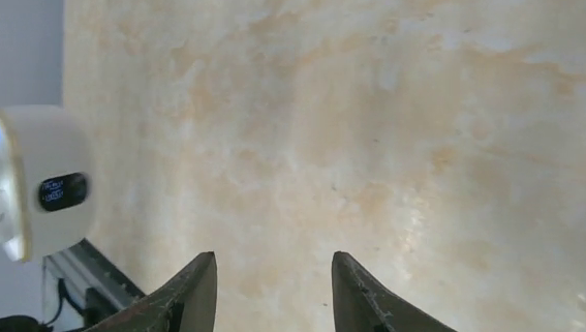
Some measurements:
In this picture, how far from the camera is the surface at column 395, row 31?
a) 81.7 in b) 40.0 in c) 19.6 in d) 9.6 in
d
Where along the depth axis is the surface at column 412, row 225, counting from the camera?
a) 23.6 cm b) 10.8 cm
a
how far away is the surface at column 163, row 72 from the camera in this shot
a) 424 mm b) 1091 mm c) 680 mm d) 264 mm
a
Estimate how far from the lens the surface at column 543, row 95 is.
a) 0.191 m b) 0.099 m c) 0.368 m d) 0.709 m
a
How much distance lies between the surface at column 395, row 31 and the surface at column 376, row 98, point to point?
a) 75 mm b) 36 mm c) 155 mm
b
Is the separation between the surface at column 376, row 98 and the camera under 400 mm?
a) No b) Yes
b
